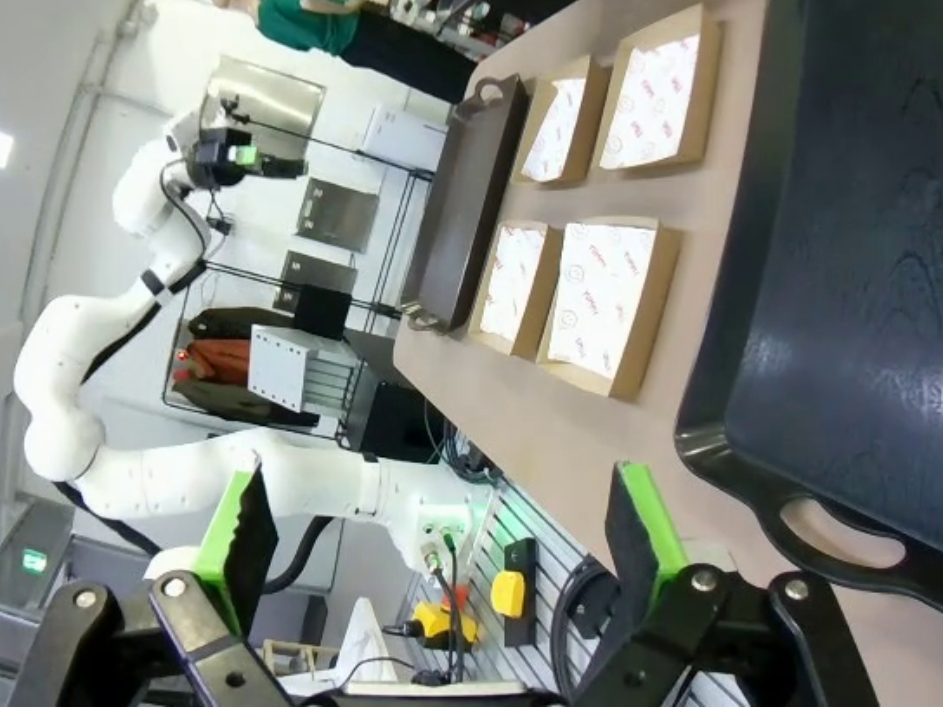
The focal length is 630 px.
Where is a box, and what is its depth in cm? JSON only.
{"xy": [624, 312], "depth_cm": 49.1}
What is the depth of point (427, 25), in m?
3.072
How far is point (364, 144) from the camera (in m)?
4.314
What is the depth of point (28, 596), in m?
2.959
